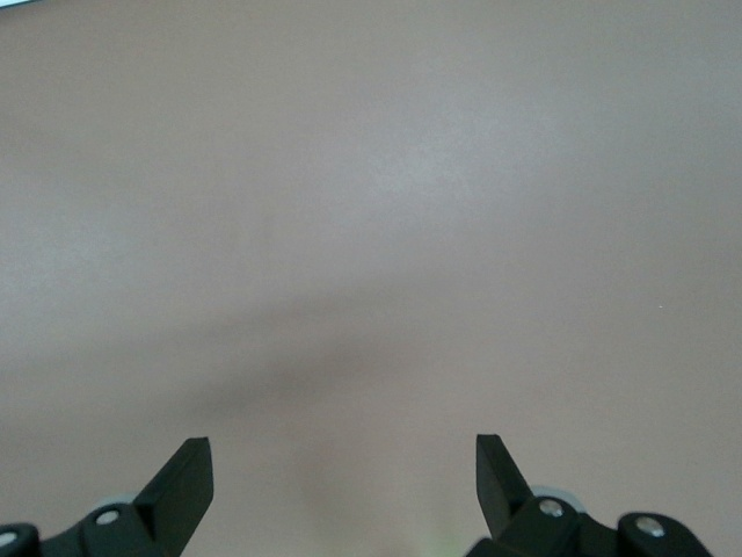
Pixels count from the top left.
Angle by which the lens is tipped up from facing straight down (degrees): 8 degrees
